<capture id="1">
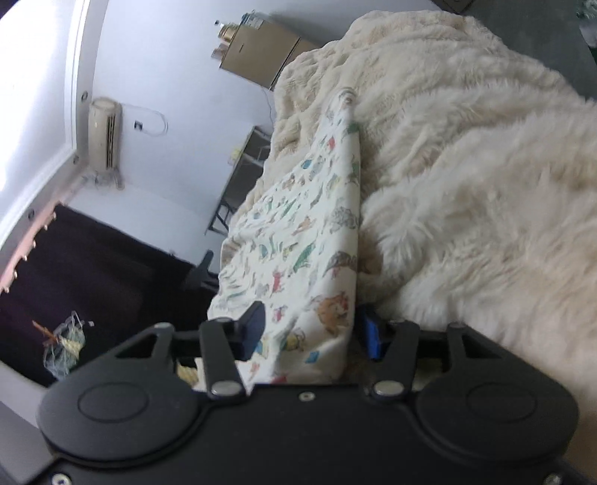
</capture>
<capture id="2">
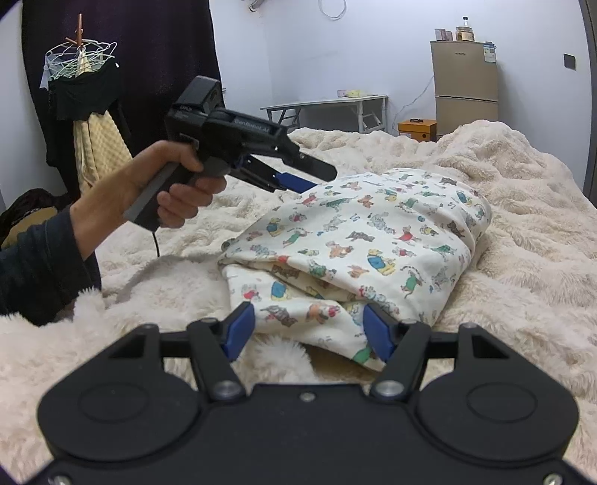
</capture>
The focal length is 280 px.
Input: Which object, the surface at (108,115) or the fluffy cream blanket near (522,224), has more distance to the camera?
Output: the surface at (108,115)
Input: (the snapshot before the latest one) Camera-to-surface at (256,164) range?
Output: around 2.01 metres
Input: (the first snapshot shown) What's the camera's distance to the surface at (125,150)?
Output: around 2.35 metres
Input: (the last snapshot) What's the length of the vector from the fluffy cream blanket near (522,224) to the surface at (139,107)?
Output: around 2.11 metres
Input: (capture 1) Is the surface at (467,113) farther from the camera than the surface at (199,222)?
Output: no
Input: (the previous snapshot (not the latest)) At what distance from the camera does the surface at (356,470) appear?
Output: around 0.04 metres
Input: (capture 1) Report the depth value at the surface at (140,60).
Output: around 1.62 metres
